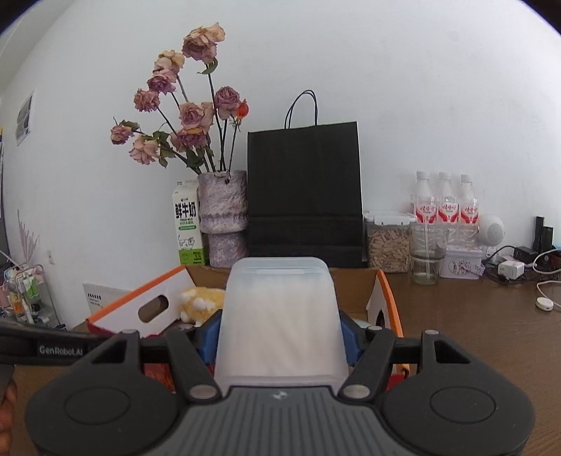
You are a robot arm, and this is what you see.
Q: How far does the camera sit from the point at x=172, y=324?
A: 36.3 cm
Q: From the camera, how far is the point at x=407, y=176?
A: 57.3 cm
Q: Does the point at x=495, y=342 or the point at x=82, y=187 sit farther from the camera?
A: The point at x=82, y=187
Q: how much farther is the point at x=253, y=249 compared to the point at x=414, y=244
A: 10.7 cm
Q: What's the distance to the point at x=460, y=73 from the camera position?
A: 44.9 cm
